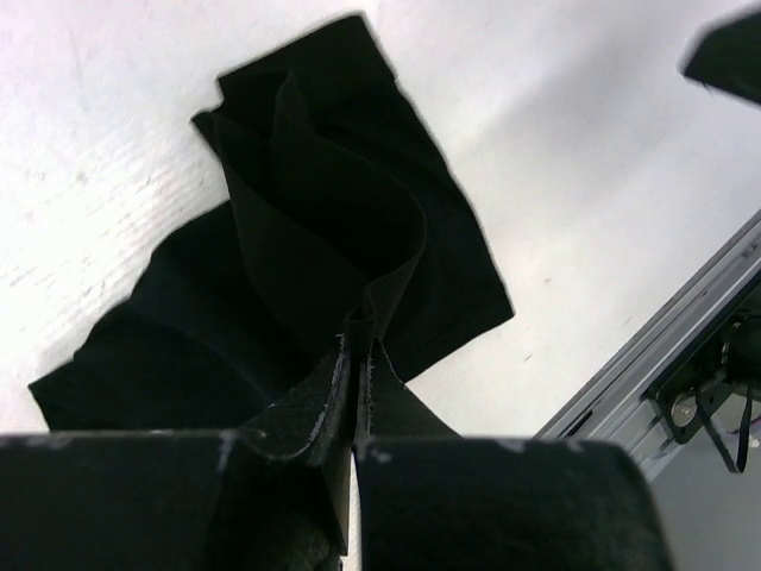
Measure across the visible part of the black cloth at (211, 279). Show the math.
Real size ~ 22.2 cm
Endpoints: (85, 342), (444, 163)
Apparent size = sqrt((444 - 85)**2 + (342 - 163)**2) = 401 px
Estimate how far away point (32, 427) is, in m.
0.235
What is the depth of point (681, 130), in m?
0.358
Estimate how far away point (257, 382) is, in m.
0.236
